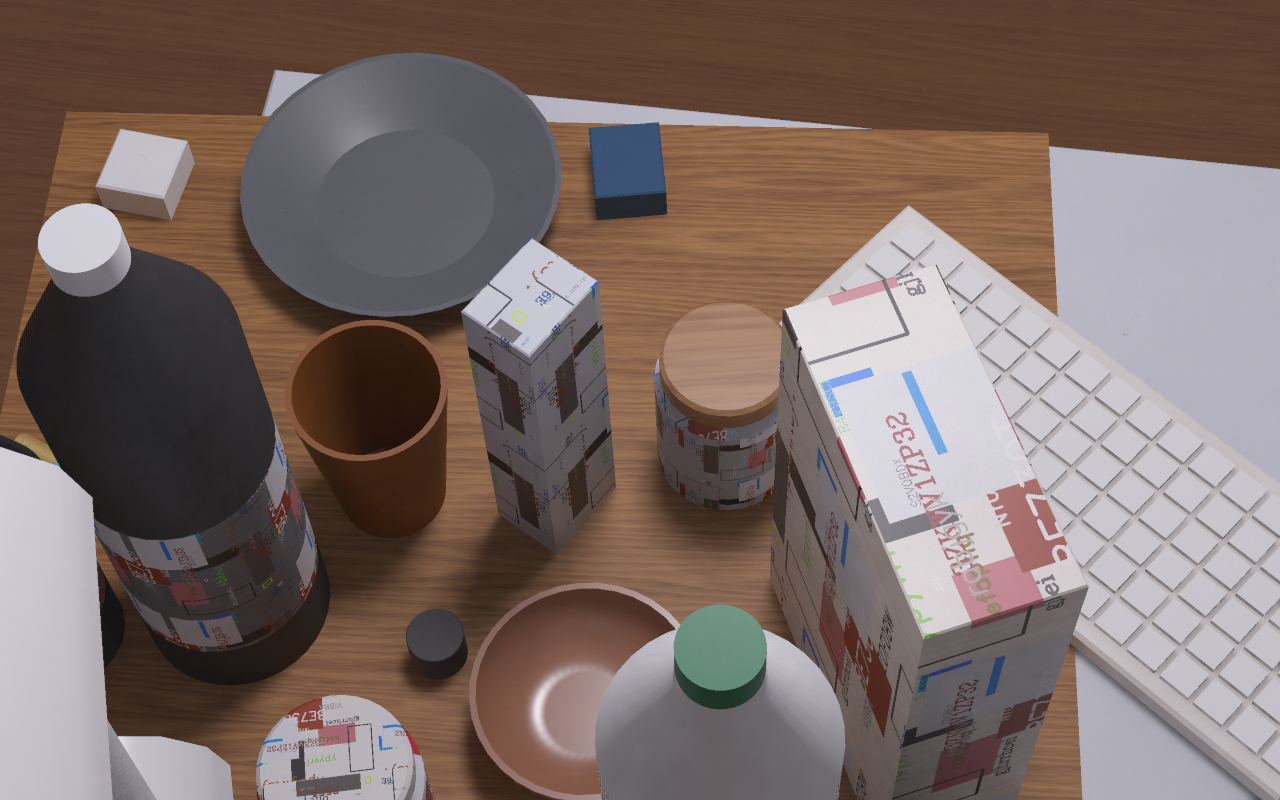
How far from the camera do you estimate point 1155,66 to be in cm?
198.8

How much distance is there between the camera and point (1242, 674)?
3.365 feet

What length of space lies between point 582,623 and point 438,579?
0.08 meters

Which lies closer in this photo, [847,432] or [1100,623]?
[847,432]

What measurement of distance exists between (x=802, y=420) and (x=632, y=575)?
214 mm

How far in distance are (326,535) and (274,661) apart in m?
0.07

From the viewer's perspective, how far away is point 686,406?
1.02 meters

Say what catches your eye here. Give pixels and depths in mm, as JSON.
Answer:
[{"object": "box", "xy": [916, 544], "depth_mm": 813}, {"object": "plate", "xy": [399, 183], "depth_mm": 1191}]

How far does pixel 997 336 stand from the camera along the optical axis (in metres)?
1.12

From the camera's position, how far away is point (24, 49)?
2.04m

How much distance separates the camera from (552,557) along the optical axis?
1084 millimetres

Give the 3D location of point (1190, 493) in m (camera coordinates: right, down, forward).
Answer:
(0.263, 0.045, 1.072)

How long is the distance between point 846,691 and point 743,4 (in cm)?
117.4

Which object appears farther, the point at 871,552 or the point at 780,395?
the point at 780,395

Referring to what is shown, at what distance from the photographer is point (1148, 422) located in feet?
3.58

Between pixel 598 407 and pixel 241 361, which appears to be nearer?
pixel 241 361

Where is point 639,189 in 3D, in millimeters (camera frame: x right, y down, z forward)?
(0, -109, 1163)

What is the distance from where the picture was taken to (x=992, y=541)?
0.81m
